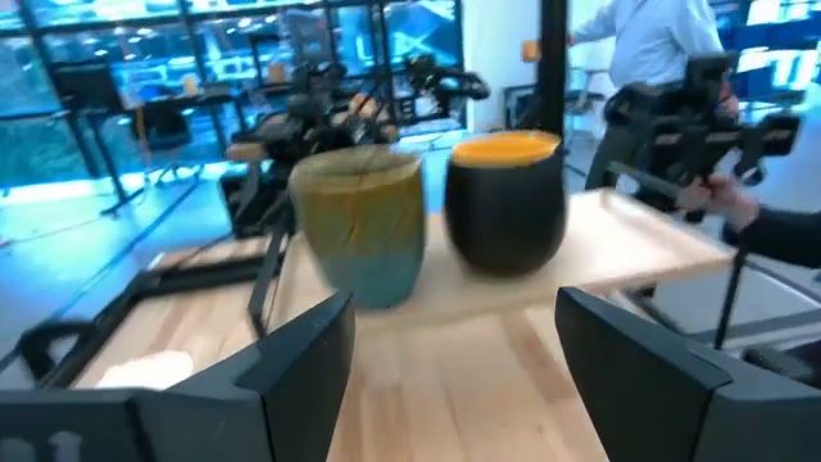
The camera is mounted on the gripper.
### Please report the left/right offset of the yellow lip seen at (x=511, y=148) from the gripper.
0.072 m right

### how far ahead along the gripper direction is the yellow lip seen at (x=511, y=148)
0.267 m

